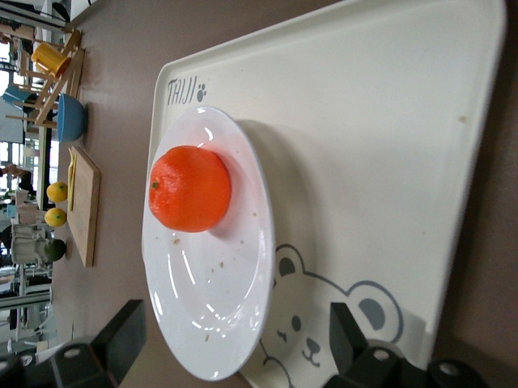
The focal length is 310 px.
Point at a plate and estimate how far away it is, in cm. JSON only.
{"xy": [206, 300], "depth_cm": 30.5}
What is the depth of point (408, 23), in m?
0.160
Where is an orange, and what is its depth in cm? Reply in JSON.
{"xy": [191, 188], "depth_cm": 24.4}
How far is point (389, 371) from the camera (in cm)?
9.7
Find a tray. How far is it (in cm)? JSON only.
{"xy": [388, 162], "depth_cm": 16.7}
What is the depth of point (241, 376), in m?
0.272
